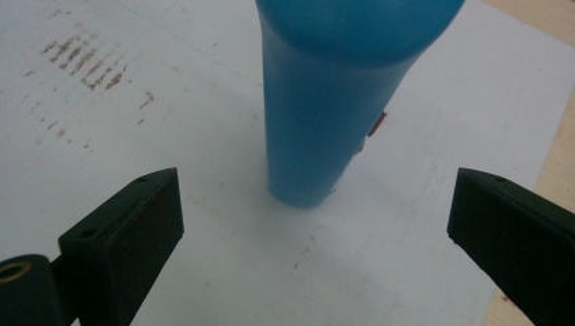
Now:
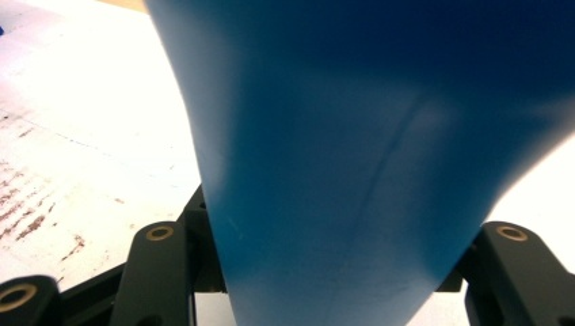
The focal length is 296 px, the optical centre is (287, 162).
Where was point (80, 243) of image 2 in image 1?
[151, 98]
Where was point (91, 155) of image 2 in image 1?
[148, 25]
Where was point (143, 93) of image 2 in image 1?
out of view
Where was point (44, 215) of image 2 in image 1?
[120, 73]
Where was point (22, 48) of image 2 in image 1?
out of view
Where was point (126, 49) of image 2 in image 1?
out of view
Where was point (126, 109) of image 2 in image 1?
out of view
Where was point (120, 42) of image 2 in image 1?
out of view
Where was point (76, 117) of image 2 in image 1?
out of view
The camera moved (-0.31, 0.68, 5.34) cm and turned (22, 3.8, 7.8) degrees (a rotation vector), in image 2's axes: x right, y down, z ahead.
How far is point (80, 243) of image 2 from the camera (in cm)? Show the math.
Same point in image 1: (151, 98)
Lens distortion: small
Corrected for the turn = (151, 98) rotated by (-22, -3.8, -7.8) degrees = (126, 234)
Shift in x = 126 - 80 = 46 px
Pixels from centre = 126 - 287 = -161 px
Depth = (focal length · move right - pixels from centre · move ahead) / shift = (296 · (-0.31) - (-161) · 5.34) / 46 = (-91.76 - (-859.74)) / 46 = 767.98 / 46 = 16.7 cm
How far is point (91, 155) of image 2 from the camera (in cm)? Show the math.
Same point in image 1: (148, 25)
Lens distortion: small
Corrected for the turn = (148, 25) rotated by (-22, -3.8, -7.8) degrees = (127, 164)
Shift in x = 127 - 91 = 36 px
Pixels from centre = 127 - 287 = -160 px
Depth = (focal length · move right - pixels from centre · move ahead) / shift = (296 · (-0.31) - (-160) · 5.34) / 36 = (-91.76 - (-854.4)) / 36 = 762.64 / 36 = 21.2 cm
